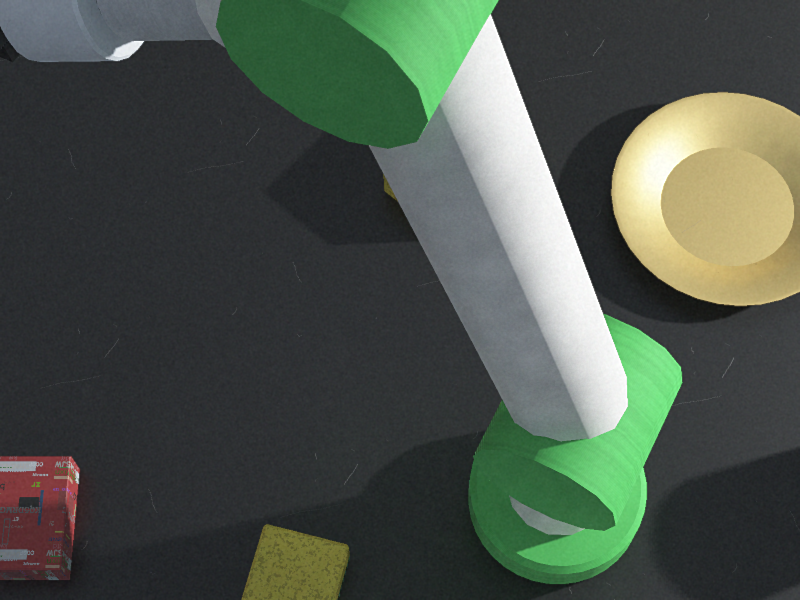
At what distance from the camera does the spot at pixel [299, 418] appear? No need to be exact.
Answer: 102 cm.
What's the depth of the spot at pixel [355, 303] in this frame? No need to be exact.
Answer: 105 cm.
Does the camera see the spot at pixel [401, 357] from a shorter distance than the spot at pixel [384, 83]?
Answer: No.
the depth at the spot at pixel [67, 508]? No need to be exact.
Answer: 97 cm.
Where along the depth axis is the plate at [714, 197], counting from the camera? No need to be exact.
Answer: 107 cm.
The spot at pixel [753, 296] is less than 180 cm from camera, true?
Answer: Yes.
